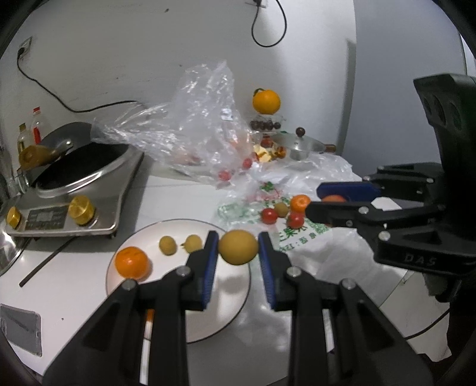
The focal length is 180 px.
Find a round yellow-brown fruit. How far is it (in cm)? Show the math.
Location: (237, 246)
Edge pixels: (223, 235), (252, 259)
Apparent size = √((252 - 223)² + (259 - 235)²) = 38 px
Real size ≈ 2.4 cm
Depth = focal length · real size / apparent size = 180 · 2.4 / 38 = 11.4 cm
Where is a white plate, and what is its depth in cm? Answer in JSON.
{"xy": [232, 279], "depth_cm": 20.1}
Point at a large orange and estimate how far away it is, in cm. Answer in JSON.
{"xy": [131, 262], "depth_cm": 17.5}
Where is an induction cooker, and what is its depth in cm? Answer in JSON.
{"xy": [93, 176], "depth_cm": 25.1}
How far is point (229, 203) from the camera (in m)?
0.322
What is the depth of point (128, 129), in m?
0.374
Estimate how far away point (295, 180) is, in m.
0.355
